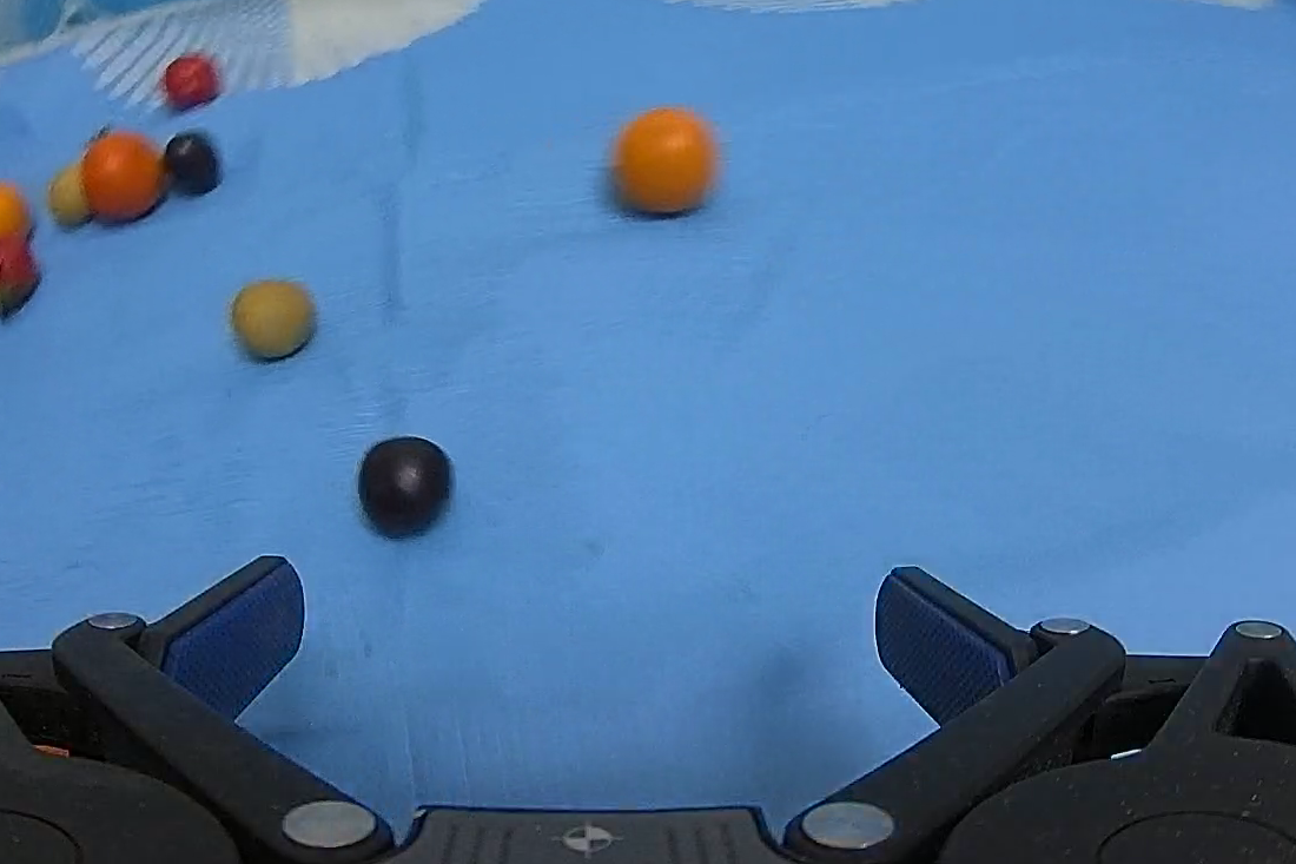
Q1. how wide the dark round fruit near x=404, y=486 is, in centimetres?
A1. 2.4cm

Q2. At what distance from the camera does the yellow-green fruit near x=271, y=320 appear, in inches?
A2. 10.3in

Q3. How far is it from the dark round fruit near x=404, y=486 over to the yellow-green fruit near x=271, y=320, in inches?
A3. 3.3in

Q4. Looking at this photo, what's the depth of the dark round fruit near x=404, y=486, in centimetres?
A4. 21.2cm

